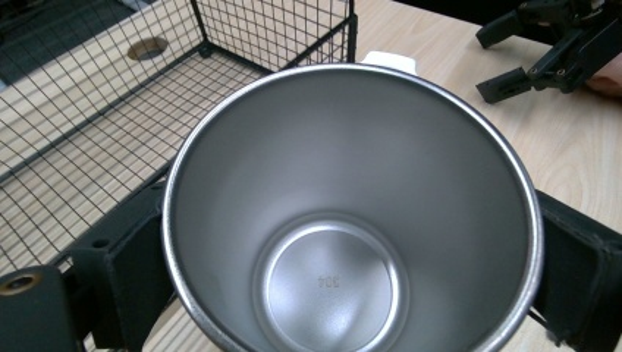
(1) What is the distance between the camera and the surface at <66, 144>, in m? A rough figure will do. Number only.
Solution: 0.30
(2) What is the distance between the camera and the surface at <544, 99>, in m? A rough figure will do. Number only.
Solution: 0.31
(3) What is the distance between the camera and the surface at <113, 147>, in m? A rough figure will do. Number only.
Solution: 0.30
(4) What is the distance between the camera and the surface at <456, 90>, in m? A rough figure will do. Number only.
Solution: 0.33
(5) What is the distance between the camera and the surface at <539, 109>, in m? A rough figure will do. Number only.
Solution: 0.31
